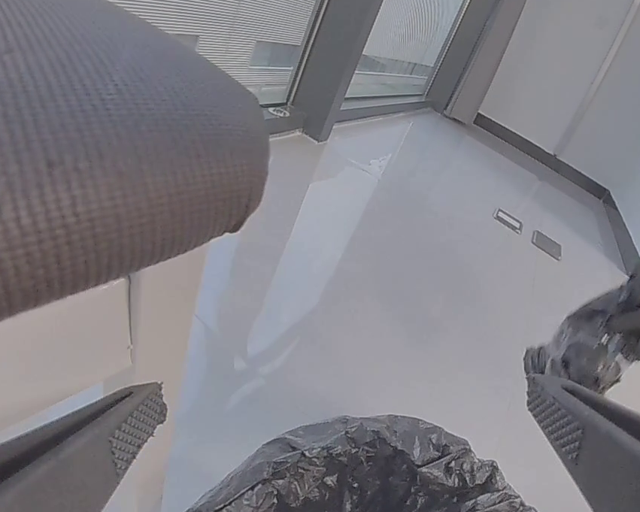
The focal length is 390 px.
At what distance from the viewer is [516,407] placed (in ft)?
2.14

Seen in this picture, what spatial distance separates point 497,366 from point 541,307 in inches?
12.25

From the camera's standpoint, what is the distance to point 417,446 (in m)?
0.25

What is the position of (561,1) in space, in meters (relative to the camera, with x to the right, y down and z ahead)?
(1.396, -1.417, 1.695)

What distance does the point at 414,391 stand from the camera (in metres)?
0.63

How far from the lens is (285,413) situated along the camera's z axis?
0.53 meters

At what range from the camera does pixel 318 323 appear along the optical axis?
67.0 centimetres

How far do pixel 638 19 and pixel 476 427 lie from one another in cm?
237.7

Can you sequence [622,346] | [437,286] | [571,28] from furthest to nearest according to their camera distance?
[571,28]
[437,286]
[622,346]

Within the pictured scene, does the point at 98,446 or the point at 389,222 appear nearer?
the point at 98,446

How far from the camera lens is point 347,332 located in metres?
0.68

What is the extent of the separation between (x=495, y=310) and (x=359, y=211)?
1.347 feet

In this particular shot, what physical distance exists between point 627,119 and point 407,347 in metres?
2.17

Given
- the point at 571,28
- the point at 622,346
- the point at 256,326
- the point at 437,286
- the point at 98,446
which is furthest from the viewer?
the point at 571,28

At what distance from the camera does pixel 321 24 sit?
1.05 m

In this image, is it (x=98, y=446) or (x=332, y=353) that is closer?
(x=98, y=446)

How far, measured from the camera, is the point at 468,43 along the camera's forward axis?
1.95m

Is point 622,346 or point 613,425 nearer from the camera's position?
point 613,425

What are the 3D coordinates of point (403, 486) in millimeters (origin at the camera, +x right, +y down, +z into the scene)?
(56, 162, 254)

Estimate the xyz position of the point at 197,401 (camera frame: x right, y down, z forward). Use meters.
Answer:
(-0.158, 0.191, 0.491)

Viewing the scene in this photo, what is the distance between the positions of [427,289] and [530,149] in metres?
1.82

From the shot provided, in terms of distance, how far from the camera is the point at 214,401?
19.76 inches

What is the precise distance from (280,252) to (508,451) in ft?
1.78
